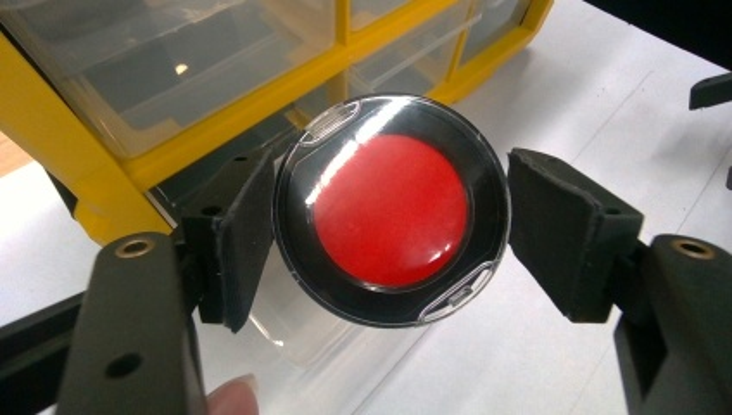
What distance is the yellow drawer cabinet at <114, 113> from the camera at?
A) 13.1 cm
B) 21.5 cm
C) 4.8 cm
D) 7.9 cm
A) 13.1 cm
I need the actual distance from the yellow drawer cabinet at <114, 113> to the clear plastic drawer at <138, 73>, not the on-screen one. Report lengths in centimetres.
1.7 cm
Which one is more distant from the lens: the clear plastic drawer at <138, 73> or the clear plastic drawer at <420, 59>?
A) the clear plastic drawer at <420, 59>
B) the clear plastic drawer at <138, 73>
A) the clear plastic drawer at <420, 59>
